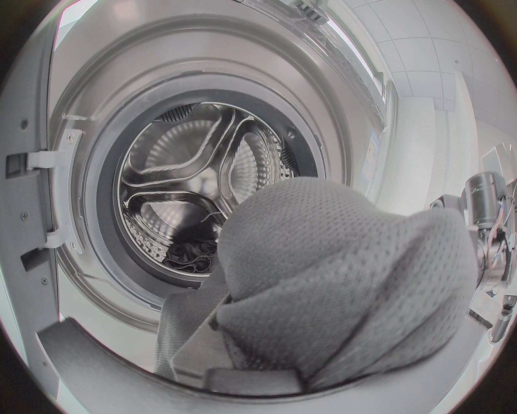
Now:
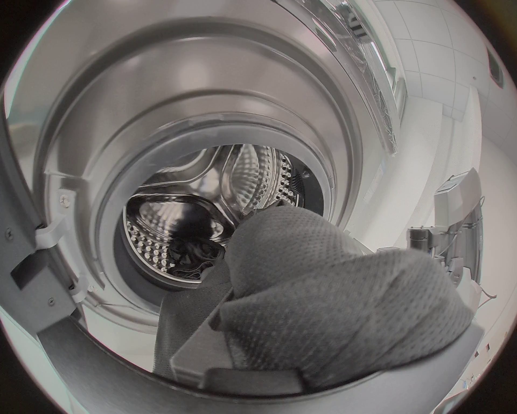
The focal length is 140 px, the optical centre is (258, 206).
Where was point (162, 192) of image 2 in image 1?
[163, 190]
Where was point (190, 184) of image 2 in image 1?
[190, 182]
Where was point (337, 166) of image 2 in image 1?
[322, 126]
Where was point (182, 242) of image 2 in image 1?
[181, 245]
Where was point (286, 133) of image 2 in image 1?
[259, 84]
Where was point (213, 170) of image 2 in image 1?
[213, 169]
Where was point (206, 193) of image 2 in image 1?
[206, 194]
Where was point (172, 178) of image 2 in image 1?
[173, 175]
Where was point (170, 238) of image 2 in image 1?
[169, 242]
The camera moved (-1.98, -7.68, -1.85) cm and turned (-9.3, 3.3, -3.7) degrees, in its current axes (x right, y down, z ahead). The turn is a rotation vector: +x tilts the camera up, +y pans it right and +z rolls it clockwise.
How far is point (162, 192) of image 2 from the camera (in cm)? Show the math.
Same point in image 1: (163, 190)
Lens distortion: too large to triangulate
Depth by eye ≈ 33.9 cm
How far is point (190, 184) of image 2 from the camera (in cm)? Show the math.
Same point in image 1: (190, 182)
Lens distortion: small
Corrected for the turn = (190, 182) rotated by (9.3, -3.3, 3.7) degrees = (179, 152)
Shift in y = 152 − 184 = -32 px
Pixels from centre = 152 − 206 = -54 px
Depth = (focal length × move down − pixels from centre × move ahead) ÷ shift = (140 × (-7.68) − (-54) × (-1.85)) ÷ (-32) = (-1075.2 − 99.9) ÷ (-32) = -1175.1 ÷ (-32) = 36.7 cm
